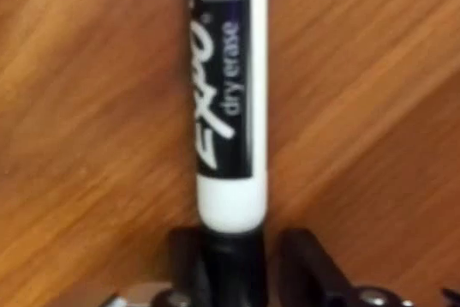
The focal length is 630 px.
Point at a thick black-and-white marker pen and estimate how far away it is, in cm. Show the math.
Pixel: (219, 149)
Edge pixels: (194, 108), (265, 108)
Size in pixels = 265 - 194 = 71 px
Physical size ≈ 1.7 cm
Distance from the camera = focal length * physical size / size in pixels = 630 * 1.7 / 71 = 15.1 cm
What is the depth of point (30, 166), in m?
0.164
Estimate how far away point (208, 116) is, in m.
0.147
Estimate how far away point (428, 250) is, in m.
0.172
